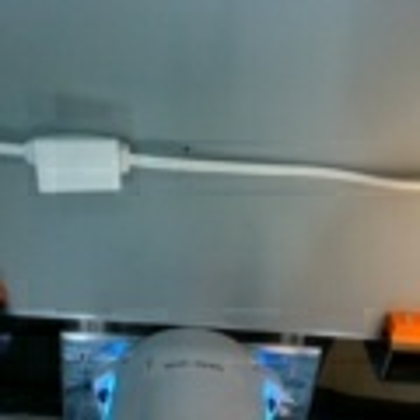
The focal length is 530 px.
**Find the true width of the box located at (78,162). In cm, please. Roughly is fine.**
3 cm

**how long is the thing, the box located at (78,162)
A. 11 cm
B. 5 cm**
B

